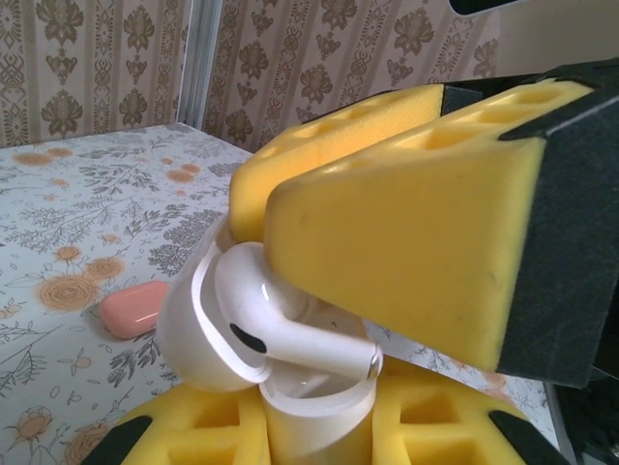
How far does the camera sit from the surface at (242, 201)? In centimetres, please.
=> 7.5 cm
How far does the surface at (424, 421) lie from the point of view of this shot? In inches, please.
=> 2.7 in
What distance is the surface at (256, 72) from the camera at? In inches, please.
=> 29.9 in
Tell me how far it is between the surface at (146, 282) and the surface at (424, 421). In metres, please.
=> 0.336 m
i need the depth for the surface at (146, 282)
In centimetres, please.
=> 35.3 cm
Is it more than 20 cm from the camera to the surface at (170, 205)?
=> yes
